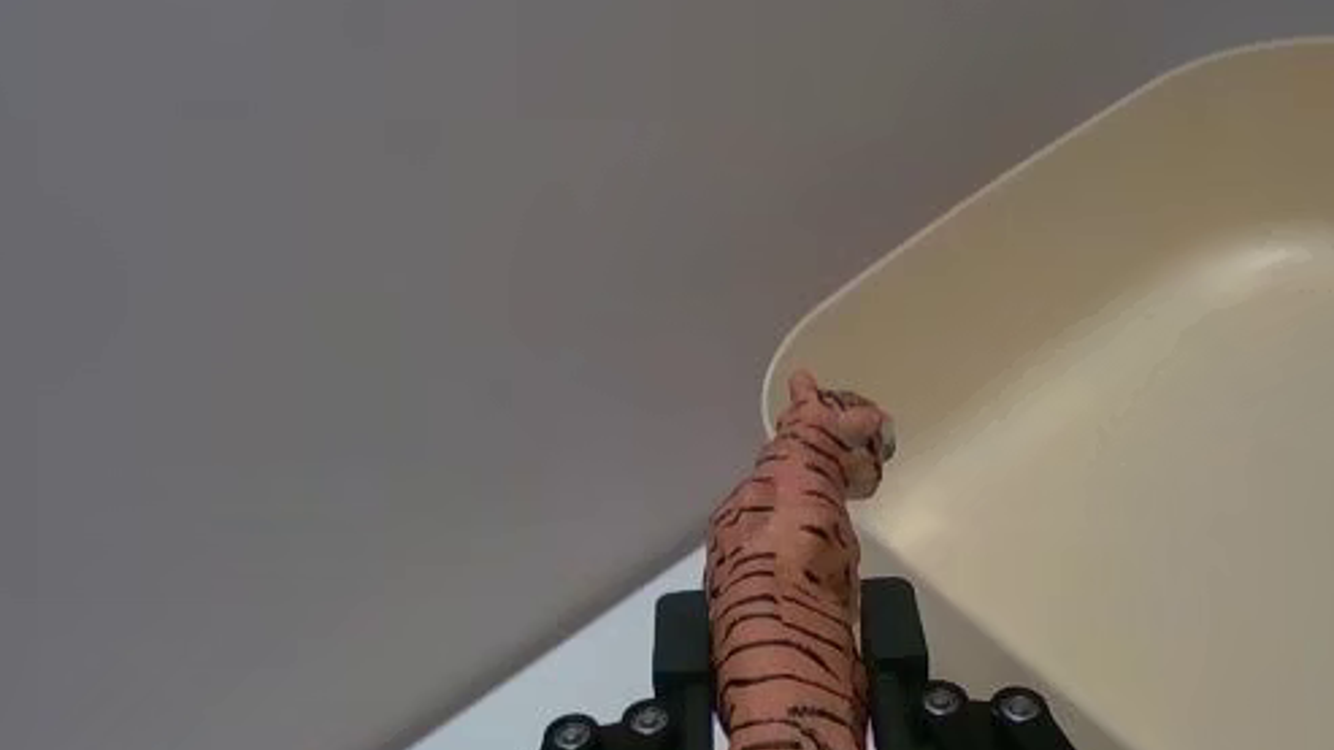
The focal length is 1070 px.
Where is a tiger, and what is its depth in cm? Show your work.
Position in the image: (796, 653)
Edge pixels: (709, 610), (858, 611)
Apparent span = sqrt((858 - 709)^2 + (611 - 610)^2) = 149 px
Actual span: about 2.2 cm
Distance from the camera = focal length * actual span / apparent span = 1070 * 2.2 / 149 = 15.8 cm
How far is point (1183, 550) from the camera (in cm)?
30.7
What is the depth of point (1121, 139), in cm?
35.5
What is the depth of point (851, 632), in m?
0.158
